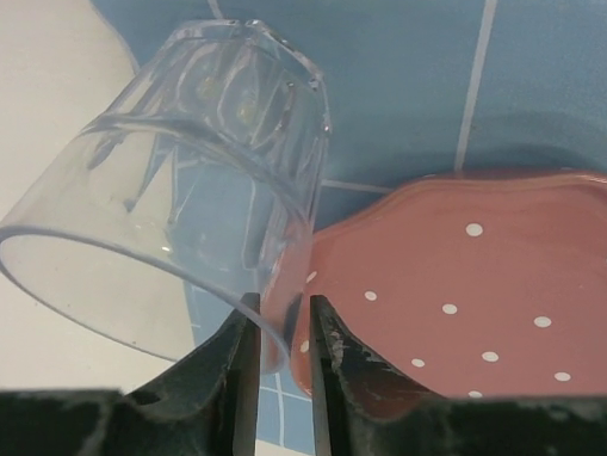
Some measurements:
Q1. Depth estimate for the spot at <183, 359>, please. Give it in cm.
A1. The camera is 9.0 centimetres from the spot at <183, 359>.

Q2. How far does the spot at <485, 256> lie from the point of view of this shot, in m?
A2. Its depth is about 0.179 metres.

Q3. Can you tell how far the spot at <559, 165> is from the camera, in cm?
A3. About 15.9 centimetres.

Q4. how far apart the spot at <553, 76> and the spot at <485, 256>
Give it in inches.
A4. 2.7 inches or so.

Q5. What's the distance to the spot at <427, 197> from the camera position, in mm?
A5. Close to 165 millimetres.

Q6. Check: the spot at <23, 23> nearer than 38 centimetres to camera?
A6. Yes

